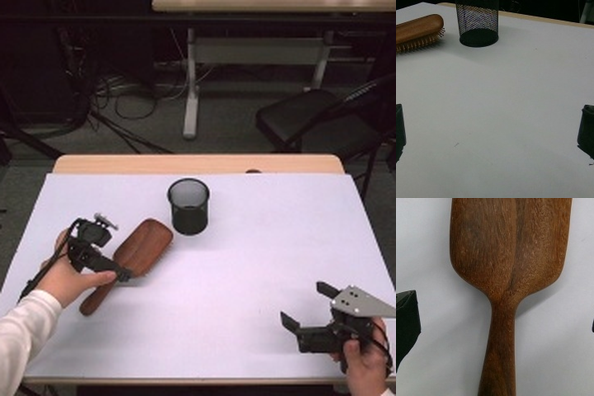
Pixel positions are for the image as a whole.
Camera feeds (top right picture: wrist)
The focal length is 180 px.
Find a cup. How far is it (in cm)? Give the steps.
Position in the image: (478, 21)
Opposite edges: (458, 23), (497, 23)
Size in the image = 497 - 458 = 39 px
Real size ≈ 7.6 cm
Distance = focal length * real size / size in the image = 180 * 7.6 / 39 = 35.1 cm
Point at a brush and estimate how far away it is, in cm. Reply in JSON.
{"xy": [412, 28], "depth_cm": 32.9}
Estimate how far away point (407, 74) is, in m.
0.300
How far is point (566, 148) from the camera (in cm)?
17.8
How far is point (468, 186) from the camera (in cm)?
15.6
